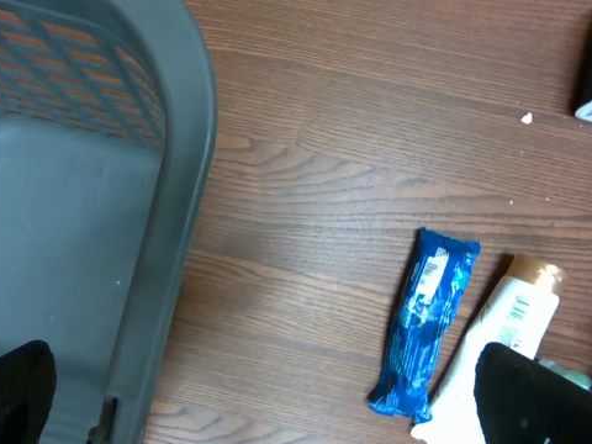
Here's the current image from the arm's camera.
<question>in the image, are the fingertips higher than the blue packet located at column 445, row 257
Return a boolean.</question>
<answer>False</answer>
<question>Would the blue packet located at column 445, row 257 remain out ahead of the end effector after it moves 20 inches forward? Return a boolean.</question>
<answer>False</answer>
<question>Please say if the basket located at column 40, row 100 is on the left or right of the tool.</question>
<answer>left</answer>
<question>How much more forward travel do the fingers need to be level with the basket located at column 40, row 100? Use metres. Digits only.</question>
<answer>0.272</answer>
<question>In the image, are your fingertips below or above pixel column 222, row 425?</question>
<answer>Above</answer>
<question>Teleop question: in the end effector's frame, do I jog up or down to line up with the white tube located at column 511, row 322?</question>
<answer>down</answer>
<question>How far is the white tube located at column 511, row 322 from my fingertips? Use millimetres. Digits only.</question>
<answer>372</answer>
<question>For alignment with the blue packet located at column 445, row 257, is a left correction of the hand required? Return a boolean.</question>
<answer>False</answer>
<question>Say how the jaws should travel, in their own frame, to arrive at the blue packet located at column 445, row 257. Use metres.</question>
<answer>right: 0.179 / down: 0.126 / forward: 0.261</answer>
